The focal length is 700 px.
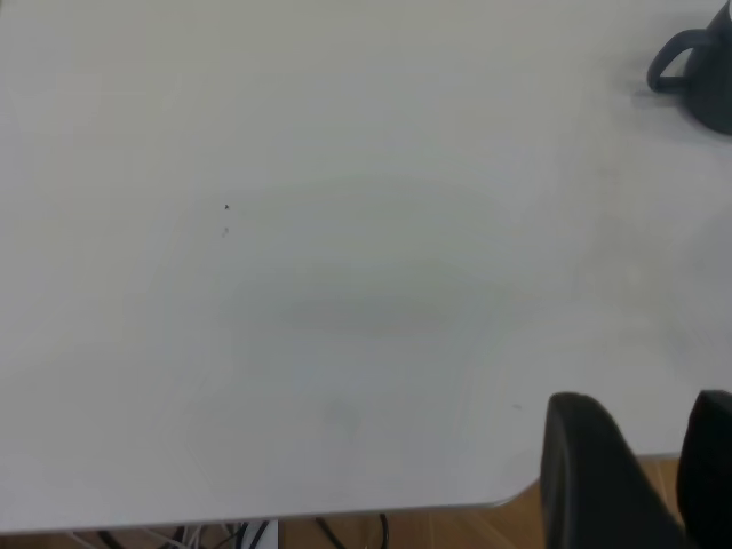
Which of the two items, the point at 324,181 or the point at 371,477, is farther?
the point at 324,181

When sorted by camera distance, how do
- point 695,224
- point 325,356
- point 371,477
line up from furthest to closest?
1. point 695,224
2. point 325,356
3. point 371,477

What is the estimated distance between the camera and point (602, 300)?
1.665ft

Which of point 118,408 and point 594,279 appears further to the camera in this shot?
point 594,279

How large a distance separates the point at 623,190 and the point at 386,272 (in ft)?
0.648

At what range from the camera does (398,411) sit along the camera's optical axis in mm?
476

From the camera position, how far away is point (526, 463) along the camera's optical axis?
45.7 cm

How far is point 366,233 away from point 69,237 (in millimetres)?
229

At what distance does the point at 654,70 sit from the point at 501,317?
0.244 metres

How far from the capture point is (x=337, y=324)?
0.505 metres

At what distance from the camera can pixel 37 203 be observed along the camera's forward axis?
1.832 feet

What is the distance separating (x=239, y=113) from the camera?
59.1 cm

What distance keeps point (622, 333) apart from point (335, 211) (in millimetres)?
230

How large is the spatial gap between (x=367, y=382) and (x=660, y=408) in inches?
7.73

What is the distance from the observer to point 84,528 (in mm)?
453

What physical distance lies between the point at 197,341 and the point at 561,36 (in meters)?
0.405

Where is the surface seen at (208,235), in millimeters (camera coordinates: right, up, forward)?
(-127, 37, 541)

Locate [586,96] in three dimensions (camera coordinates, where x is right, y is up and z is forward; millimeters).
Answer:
(177, 156, 589)

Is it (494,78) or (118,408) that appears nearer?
(118,408)

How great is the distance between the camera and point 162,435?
474 mm

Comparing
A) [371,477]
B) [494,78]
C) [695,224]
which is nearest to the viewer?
[371,477]

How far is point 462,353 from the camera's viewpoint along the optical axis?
0.492 metres

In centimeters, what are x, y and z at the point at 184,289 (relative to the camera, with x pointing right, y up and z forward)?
(-14.0, -0.5, 52.1)
